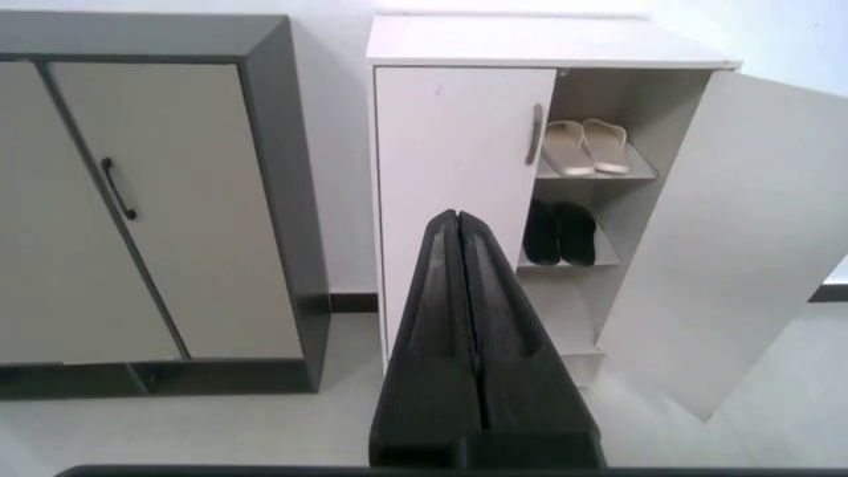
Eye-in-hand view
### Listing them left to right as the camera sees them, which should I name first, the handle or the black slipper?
the handle

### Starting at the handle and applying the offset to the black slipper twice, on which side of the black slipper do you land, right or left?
right

